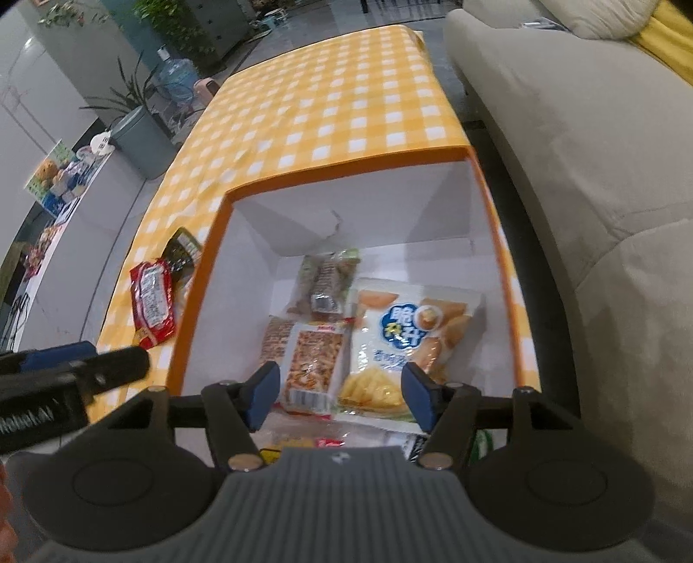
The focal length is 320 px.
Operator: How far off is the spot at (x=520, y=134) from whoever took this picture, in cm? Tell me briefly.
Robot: From the lens, the spot at (x=520, y=134) is about 50.5 centimeters away.
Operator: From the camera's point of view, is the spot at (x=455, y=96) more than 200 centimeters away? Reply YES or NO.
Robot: NO
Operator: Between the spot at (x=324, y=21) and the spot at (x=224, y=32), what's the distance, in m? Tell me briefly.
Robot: The 3D distance between the spot at (x=324, y=21) and the spot at (x=224, y=32) comes to 0.986 meters.
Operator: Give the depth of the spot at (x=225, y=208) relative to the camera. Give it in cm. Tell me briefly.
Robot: Looking through the camera, the spot at (x=225, y=208) is about 26.4 centimeters away.
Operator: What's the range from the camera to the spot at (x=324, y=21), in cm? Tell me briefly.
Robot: The estimated depth of the spot at (x=324, y=21) from the camera is 237.0 centimeters.
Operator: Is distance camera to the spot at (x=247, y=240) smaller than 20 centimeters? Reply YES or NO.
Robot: NO
